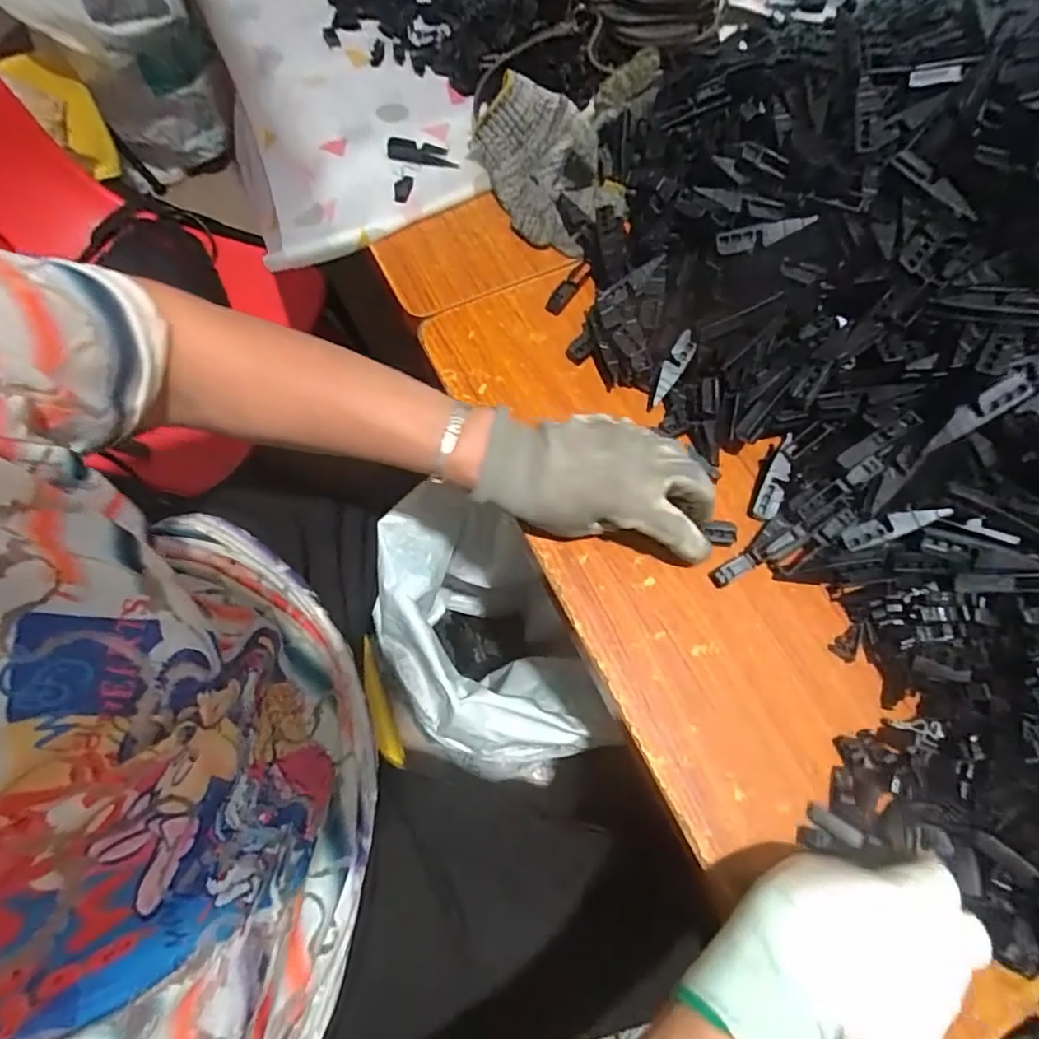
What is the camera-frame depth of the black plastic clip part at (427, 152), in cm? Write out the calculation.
Edges: (386, 151), (458, 164)
Real size parallel to the image plane ≈ 6.7 cm
Size in pixels = √((458 - 386)² + (164 - 151)²) = 73 px
Focal length ≈ 580 px
Distance = focal length × real size / size in pixels = 580 × 6.7 / 73 = 53.2 cm
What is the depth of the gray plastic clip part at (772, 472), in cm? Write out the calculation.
Edges: (789, 433), (761, 520)
Real size parallel to the image plane ≈ 6.9 cm
Size in pixels = √((789 - 761)² + (520 - 433)²) = 91 px
Distance = focal length × real size / size in pixels = 580 × 6.9 / 91 = 44.0 cm
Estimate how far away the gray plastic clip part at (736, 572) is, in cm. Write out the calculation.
Edges: (712, 583), (753, 557)
Real size parallel to the image plane ≈ 3.4 cm
Size in pixels = √((753 - 712)² + (583 - 557)²) = 49 px
Distance = focal length × real size / size in pixels = 580 × 3.4 / 49 = 40.2 cm
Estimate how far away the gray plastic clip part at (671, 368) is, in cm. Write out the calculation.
Edges: (692, 336), (651, 403)
Real size parallel to the image plane ≈ 6.2 cm
Size in pixels = √((692 - 651)² + (403 - 336)²) = 79 px
Distance = focal length × real size / size in pixels = 580 × 6.2 / 79 = 45.5 cm
